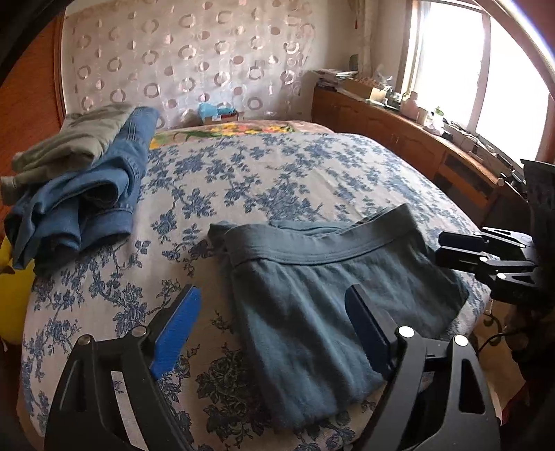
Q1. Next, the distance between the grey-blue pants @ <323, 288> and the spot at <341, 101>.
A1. about 1934 mm

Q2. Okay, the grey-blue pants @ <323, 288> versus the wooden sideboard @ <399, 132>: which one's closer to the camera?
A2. the grey-blue pants

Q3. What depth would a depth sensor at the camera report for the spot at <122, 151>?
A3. about 170 mm

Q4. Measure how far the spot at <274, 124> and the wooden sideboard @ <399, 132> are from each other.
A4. about 866 mm

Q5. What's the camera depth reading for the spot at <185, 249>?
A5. about 184 mm

